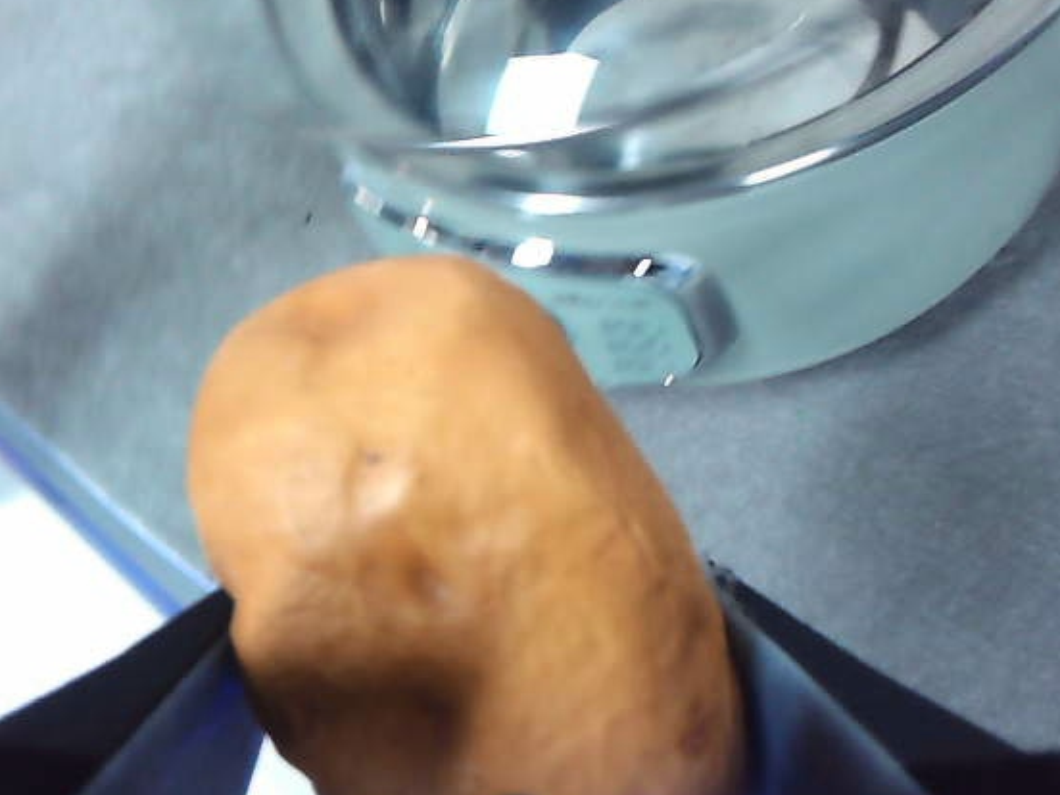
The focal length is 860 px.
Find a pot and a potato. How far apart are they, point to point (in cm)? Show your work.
Pot: pixel (780, 244), depth ≈ 21.0 cm
Potato: pixel (461, 554), depth ≈ 8.4 cm
Gap across the image ≈ 9.0 cm
Depth gap = 21.0 - 8.4 = 12.6 cm
Total distance = √(gap across the image² + depth gap²) = √(9.0² + 12.6²) = 15.5 cm
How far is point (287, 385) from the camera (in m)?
0.093
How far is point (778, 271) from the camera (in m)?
0.221
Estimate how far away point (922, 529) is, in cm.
28.1
